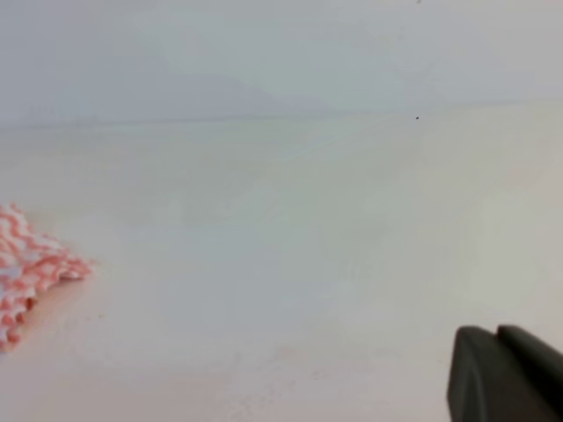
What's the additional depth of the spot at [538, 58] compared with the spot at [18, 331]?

Looks like 10.5 in.

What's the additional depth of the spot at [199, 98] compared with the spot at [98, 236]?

Looks like 7.4 in.

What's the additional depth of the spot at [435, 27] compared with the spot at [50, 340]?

Looks like 9.6 in.

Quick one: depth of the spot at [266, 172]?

18.5 in, roughly.

